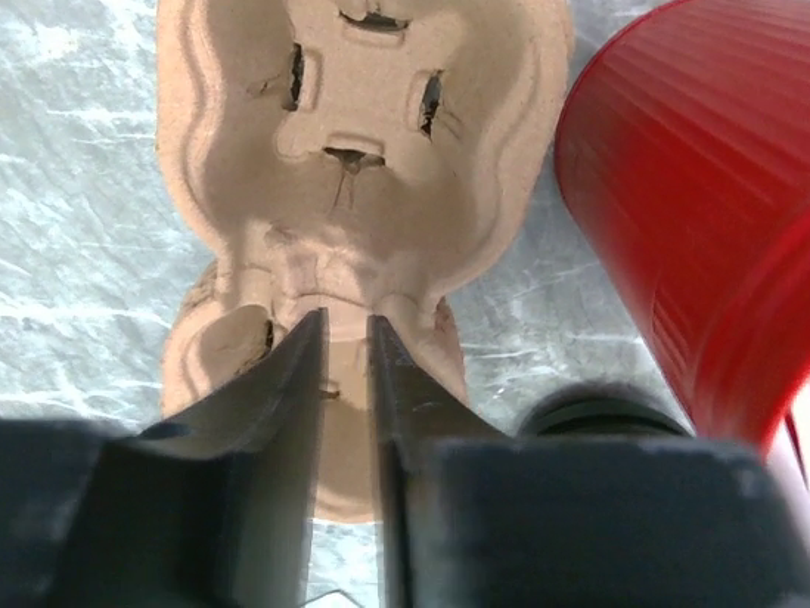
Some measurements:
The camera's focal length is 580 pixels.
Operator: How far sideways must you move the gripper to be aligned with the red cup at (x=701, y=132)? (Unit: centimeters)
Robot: Right by 8.1 centimeters.
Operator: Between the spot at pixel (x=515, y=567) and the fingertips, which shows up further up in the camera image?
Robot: The fingertips.
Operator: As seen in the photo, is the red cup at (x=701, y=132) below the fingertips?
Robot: No.
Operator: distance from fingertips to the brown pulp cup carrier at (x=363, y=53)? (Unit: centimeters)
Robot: 7.6 centimeters.
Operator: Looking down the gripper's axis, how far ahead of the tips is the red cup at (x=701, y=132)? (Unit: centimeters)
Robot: 2.5 centimeters.
